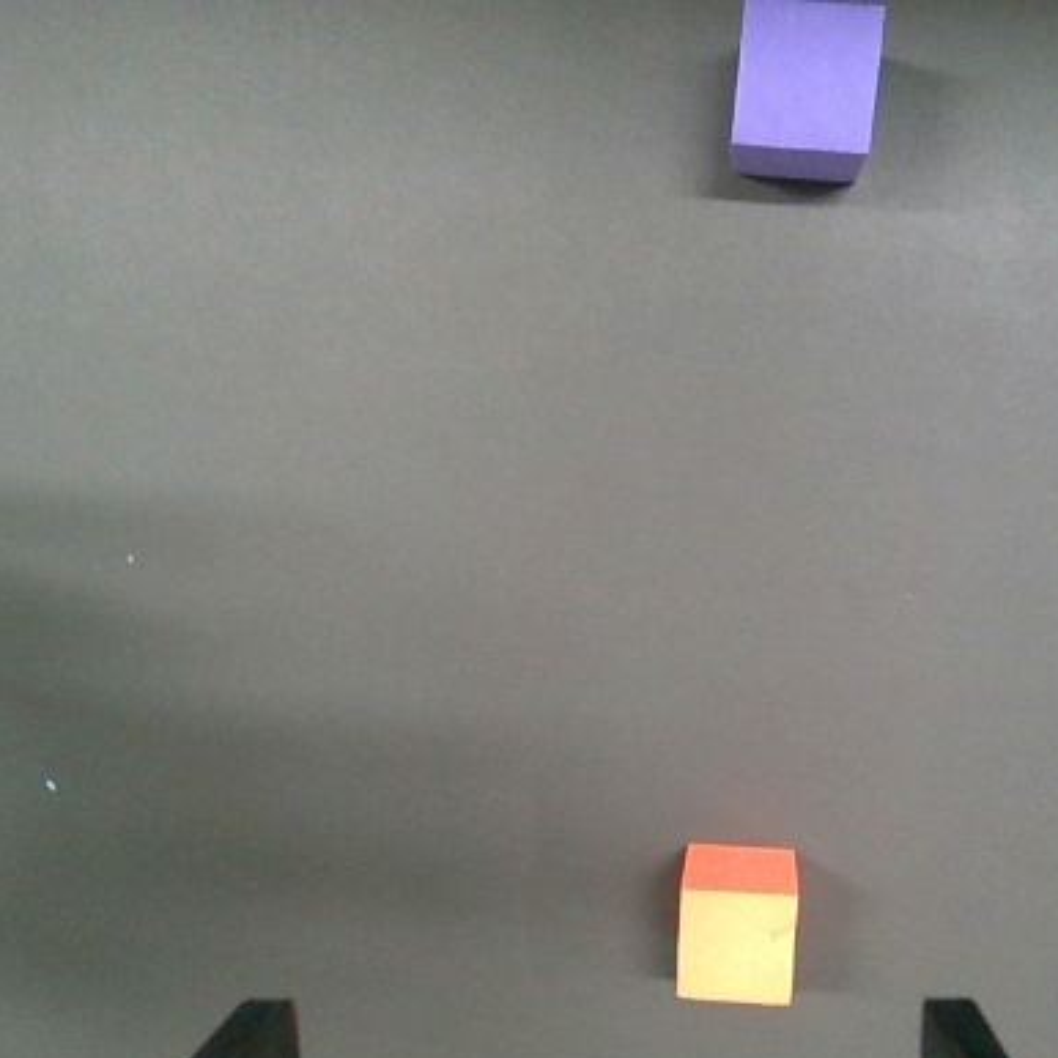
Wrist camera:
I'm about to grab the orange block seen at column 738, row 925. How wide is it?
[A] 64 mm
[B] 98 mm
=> A
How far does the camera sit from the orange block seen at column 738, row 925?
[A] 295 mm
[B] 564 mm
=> B
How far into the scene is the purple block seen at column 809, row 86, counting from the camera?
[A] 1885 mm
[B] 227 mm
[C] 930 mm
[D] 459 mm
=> D
